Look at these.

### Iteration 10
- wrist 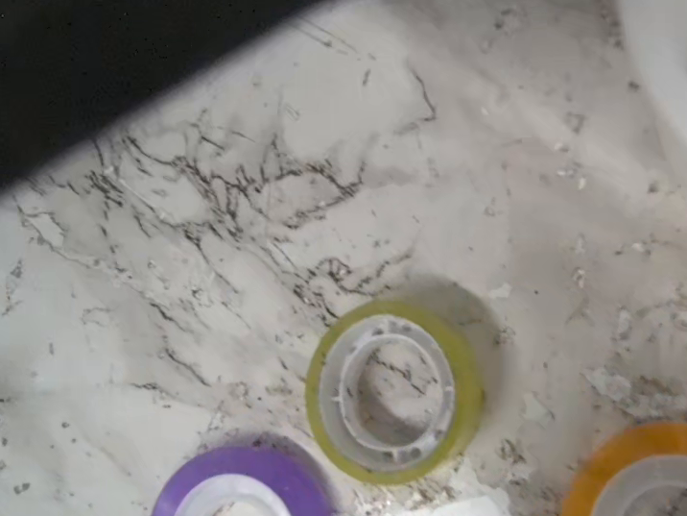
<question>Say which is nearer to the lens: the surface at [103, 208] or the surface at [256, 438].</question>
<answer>the surface at [256, 438]</answer>
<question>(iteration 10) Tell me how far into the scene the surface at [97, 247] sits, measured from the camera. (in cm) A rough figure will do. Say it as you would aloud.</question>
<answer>twenty-two centimetres</answer>

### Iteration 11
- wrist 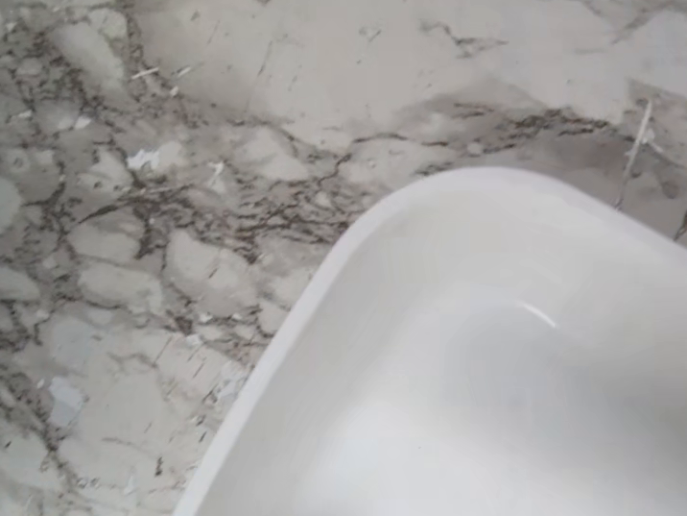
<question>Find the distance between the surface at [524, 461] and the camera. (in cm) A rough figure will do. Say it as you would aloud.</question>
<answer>twenty centimetres</answer>
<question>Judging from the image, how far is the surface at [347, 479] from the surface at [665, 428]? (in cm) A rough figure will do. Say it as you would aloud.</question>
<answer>eleven centimetres</answer>
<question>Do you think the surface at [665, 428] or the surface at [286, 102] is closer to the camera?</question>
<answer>the surface at [665, 428]</answer>

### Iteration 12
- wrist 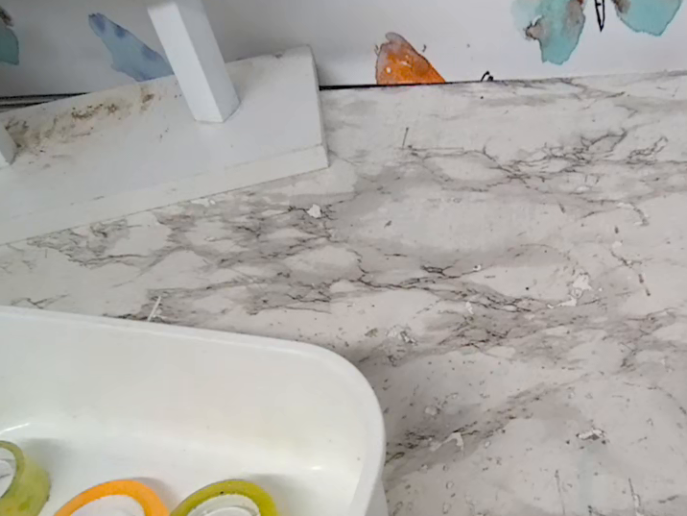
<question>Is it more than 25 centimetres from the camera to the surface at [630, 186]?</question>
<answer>yes</answer>

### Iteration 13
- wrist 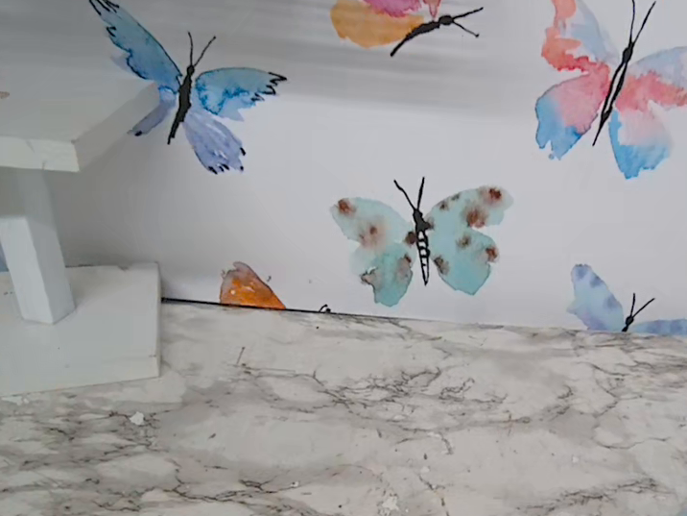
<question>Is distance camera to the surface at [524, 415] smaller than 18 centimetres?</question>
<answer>no</answer>
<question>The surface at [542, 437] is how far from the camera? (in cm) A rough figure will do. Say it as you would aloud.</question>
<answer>forty-one centimetres</answer>
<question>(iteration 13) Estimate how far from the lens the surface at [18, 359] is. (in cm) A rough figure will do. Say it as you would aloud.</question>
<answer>forty-seven centimetres</answer>
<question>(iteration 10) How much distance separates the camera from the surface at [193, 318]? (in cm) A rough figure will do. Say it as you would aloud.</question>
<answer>twenty centimetres</answer>
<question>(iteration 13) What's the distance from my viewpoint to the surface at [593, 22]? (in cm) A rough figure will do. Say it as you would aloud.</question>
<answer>forty-nine centimetres</answer>
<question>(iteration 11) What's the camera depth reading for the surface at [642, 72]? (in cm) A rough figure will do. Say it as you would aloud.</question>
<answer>twenty-four centimetres</answer>
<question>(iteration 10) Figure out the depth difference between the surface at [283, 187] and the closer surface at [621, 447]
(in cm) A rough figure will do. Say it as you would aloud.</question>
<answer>six centimetres</answer>
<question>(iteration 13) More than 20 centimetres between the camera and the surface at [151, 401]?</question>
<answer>yes</answer>
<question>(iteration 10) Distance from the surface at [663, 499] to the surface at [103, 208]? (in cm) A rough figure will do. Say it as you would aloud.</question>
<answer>eighteen centimetres</answer>
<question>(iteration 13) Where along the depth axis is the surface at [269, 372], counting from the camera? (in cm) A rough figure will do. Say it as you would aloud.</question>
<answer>forty-eight centimetres</answer>
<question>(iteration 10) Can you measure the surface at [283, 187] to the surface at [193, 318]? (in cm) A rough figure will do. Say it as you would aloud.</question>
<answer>four centimetres</answer>
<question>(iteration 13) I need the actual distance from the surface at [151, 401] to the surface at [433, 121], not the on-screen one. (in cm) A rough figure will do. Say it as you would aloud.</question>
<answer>twenty-eight centimetres</answer>
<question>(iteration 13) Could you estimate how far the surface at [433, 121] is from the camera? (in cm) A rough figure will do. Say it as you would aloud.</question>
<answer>fifty-three centimetres</answer>
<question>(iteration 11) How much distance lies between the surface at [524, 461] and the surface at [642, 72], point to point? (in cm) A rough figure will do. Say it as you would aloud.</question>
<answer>fourteen centimetres</answer>
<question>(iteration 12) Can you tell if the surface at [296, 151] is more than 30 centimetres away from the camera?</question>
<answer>yes</answer>
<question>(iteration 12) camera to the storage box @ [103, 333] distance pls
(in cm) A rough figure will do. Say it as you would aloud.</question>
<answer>twenty-nine centimetres</answer>
